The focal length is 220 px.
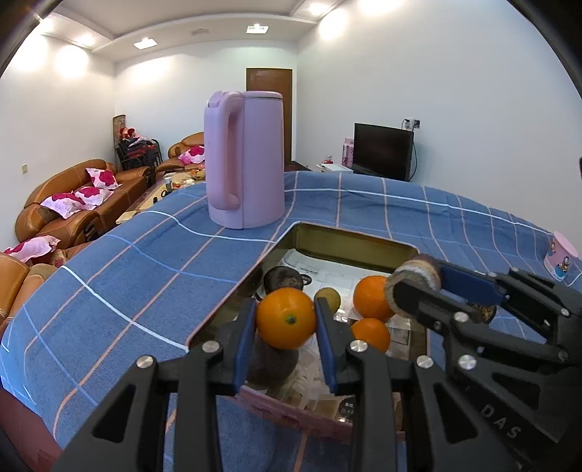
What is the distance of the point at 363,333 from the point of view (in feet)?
0.479

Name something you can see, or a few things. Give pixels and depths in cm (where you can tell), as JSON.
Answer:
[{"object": "small yellowish round fruit", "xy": [329, 296]}, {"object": "pink kettle", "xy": [246, 160], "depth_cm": 29.5}]

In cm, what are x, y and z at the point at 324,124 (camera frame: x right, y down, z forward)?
(57.1, -178.5, 280.8)

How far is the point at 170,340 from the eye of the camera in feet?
0.544

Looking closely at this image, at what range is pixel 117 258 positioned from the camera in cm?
22.9

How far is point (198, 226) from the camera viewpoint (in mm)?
347

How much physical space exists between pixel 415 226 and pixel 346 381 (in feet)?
1.215

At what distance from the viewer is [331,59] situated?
2135mm

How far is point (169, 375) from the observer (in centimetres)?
6.4

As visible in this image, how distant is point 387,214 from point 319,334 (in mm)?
343

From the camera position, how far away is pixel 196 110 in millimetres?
3224

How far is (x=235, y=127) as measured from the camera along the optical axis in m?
0.263

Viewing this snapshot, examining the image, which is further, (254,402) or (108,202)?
(108,202)

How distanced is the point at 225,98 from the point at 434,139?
162.2 cm

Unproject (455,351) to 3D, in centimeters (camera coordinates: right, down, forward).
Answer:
(6.5, 4.0, 5.9)

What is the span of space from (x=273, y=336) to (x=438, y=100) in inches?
70.18

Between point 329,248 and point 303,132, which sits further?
point 303,132

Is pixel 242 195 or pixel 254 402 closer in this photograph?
pixel 254 402
